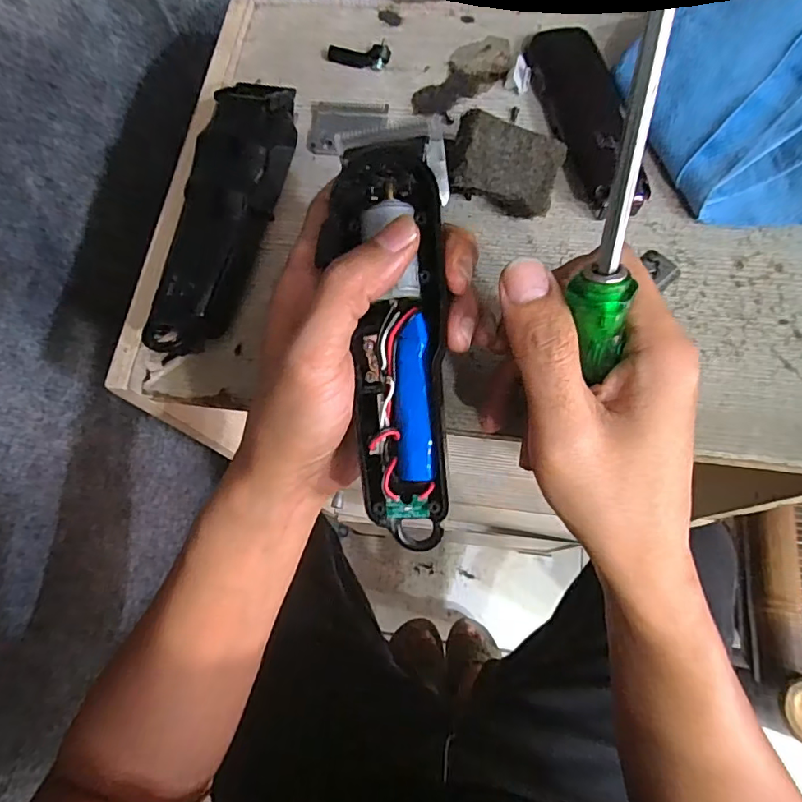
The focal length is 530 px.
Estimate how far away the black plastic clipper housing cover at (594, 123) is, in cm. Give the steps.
Opposite edges: (554, 29), (631, 215)
True size ≈ 12.1 cm
Size in the image = √((631 - 554)² + (215 - 29)²) = 201 px
Distance = focal length · true size / size in the image = 530 · 12.1 / 201 = 31.9 cm
